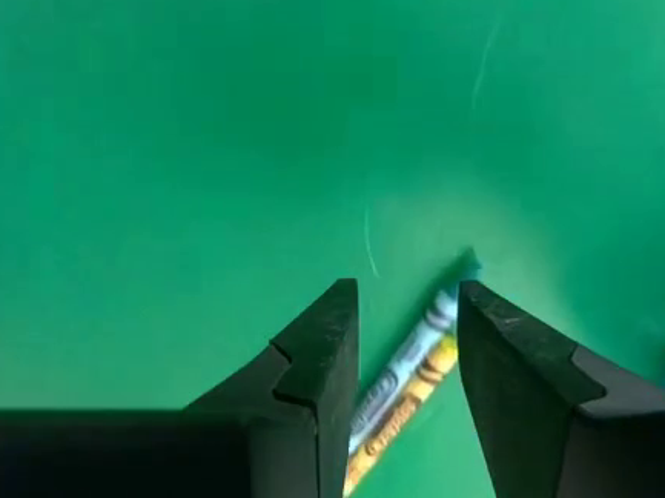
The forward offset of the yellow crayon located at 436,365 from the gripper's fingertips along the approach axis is 38 mm.
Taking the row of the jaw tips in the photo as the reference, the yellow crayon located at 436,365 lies below it.
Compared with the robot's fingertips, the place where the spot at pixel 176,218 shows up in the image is higher.
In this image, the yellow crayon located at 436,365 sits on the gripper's right.
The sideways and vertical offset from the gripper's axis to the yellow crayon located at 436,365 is 11 mm to the right and 43 mm down.
